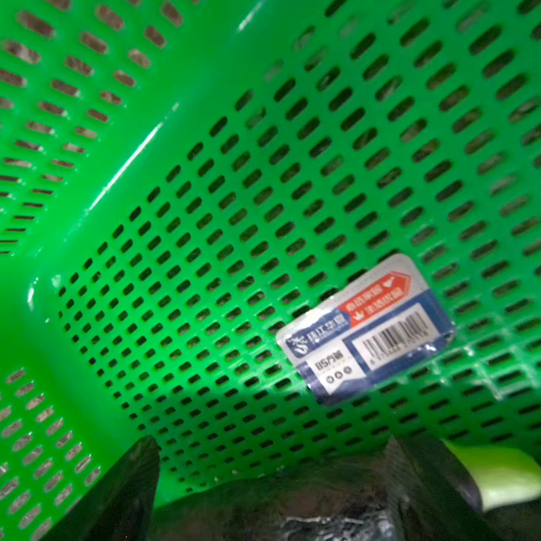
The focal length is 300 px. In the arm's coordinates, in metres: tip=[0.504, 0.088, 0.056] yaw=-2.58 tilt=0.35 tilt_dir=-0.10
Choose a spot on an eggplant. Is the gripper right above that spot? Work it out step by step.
Eggplant: at (309, 511)
Spot straight below the gripper: (291, 392)
Error right in the image: about 0.012 m
Error up in the image: about -0.026 m
Image right, in the arm's axes = (cos(yaw), sin(yaw)) = (cos(-2.58), sin(-2.58)) = (-0.846, -0.533)
Image up, in the arm's axes = (-sin(yaw), cos(yaw)) = (0.533, -0.846)
Move = error right * image right + error up * image up = 0.012 * (-0.846, -0.533) + (-0.026) * (0.533, -0.846) = (-0.024, 0.016) m
Goal = tip + move = (0.504, 0.088) + (-0.024, 0.016) = (0.480, 0.104) m
Length of the move = sqrt((-0.024)^2 + 0.016^2) = 0.029 m
Lined up (within 0.02 m)? 0.029 >= 0.02, so no
